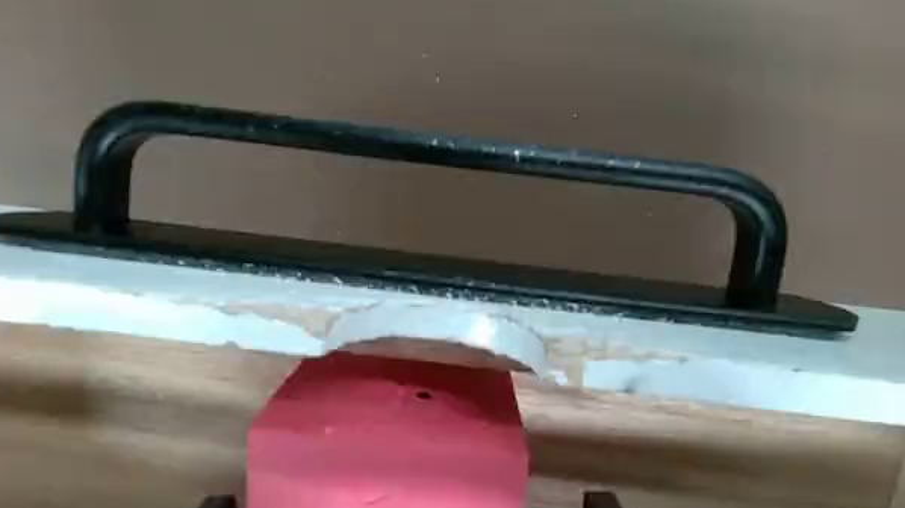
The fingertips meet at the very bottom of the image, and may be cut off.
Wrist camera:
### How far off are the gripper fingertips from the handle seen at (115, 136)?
Something like 4.5 inches.

